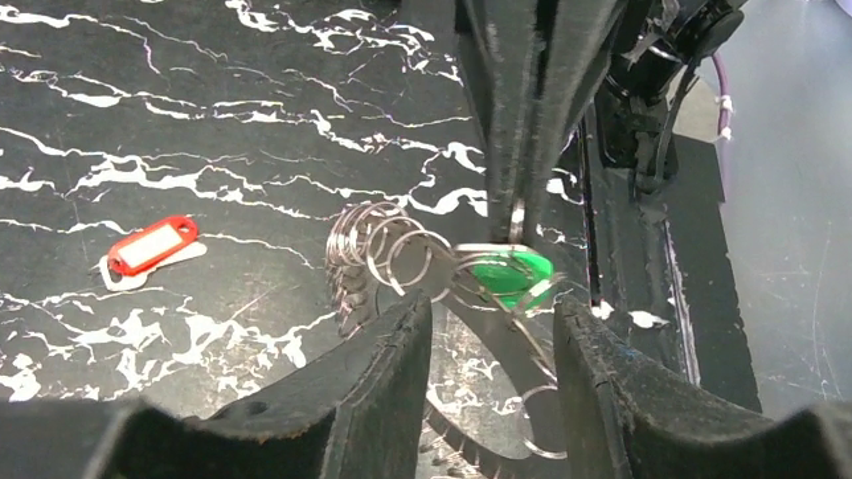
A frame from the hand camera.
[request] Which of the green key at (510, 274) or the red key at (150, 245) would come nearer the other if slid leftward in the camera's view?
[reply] The green key
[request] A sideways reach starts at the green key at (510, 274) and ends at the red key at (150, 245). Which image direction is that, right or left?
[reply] Left
